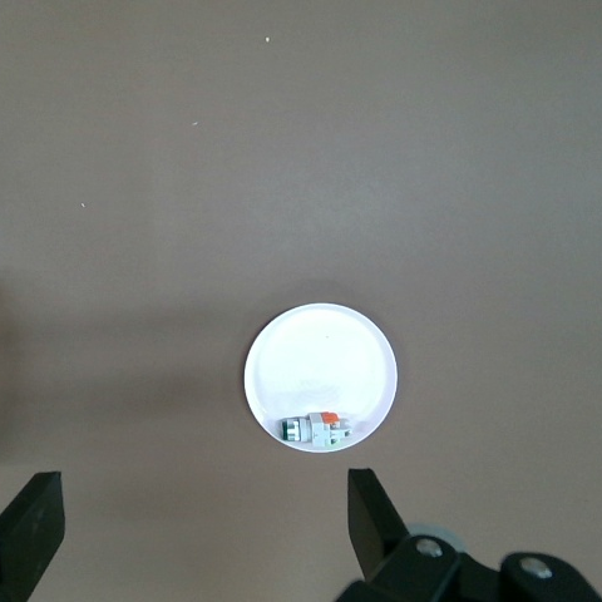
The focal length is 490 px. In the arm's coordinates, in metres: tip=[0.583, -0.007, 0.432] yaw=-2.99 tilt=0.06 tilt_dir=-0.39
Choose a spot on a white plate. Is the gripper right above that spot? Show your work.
White plate: pixel (322, 358)
Going straight down, the gripper lands at: (243, 320)
Gap right in the picture ≈ 0.097 m
Gap up in the picture ≈ -0.046 m
Picture right, in the arm's axes = (cos(yaw), sin(yaw)) = (cos(-2.99), sin(-2.99)) = (-0.989, -0.151)
Picture up, in the arm's axes = (-sin(yaw), cos(yaw)) = (0.151, -0.989)
Move = gap right · picture right + gap up · picture up = 0.097 · (-0.989, -0.151) + (-0.046) · (0.151, -0.989) = (-0.103, 0.031) m
New position = tip + move = (0.583, -0.007) + (-0.103, 0.031) = (0.480, 0.024) m
Distance to move = √((-0.103)² + 0.031²) = 0.108 m
Lined up (within 0.02 m)? 0.108 ≥ 0.02, so no
